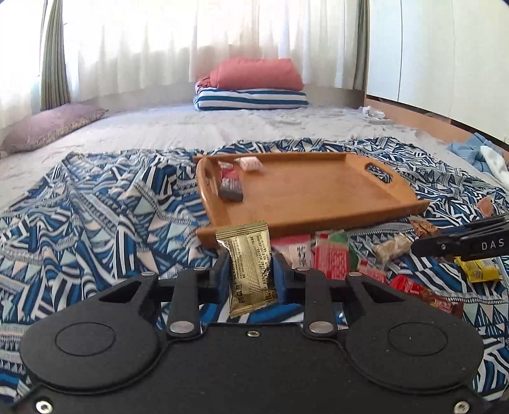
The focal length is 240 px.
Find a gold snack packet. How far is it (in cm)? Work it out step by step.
Pixel: (246, 242)
Edges: (240, 225), (255, 310)
Apparent span = √((255 - 240)² + (310 - 225)²) = 86 px
Real span ≈ 5.3 cm
Distance = focal length · real span / apparent span = 240 · 5.3 / 86 = 14.8 cm
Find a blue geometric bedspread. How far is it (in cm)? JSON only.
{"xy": [103, 219], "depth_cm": 29.6}
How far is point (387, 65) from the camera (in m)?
1.217
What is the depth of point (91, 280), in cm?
17.4
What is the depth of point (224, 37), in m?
1.325
